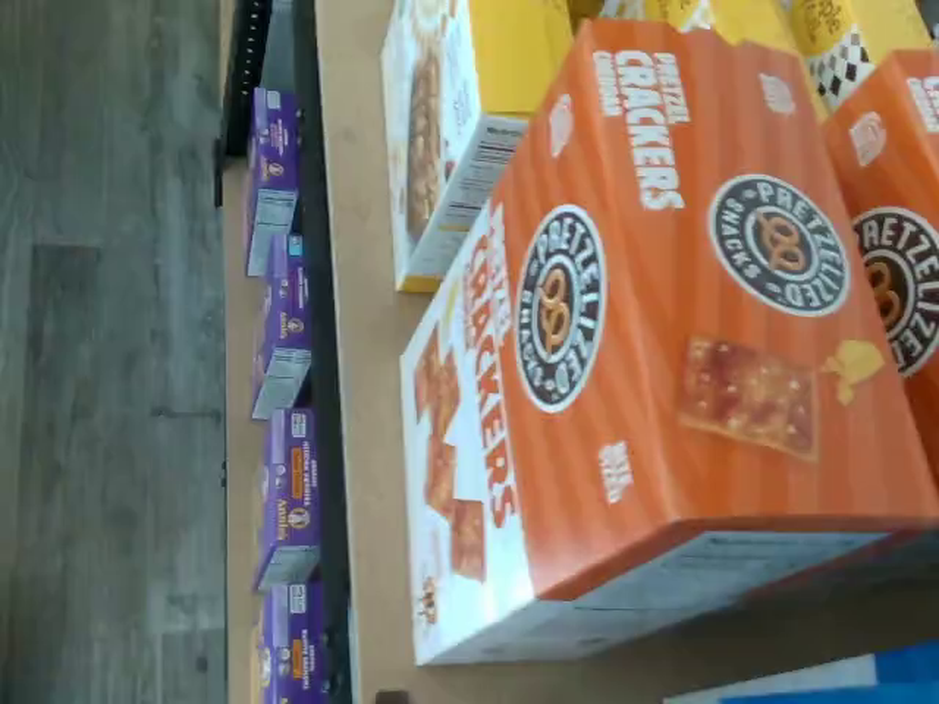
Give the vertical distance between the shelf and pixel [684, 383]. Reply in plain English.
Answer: Its height is 20.9 centimetres.
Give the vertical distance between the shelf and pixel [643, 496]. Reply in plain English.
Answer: Its height is 19.8 centimetres.
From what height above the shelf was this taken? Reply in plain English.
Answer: The camera is at 36.6 centimetres.
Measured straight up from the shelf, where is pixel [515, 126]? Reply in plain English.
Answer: It's 12.7 centimetres up.
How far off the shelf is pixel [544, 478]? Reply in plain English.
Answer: It's 15.0 centimetres up.
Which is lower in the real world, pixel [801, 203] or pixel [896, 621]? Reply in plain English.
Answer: It's pixel [896, 621].
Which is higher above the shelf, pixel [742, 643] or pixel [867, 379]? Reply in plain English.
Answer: Pixel [867, 379] is higher.
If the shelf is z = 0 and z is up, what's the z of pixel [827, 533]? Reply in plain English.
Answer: Its height is 19.8 centimetres.
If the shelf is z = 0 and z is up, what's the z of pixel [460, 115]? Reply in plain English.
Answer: It's 11.2 centimetres up.
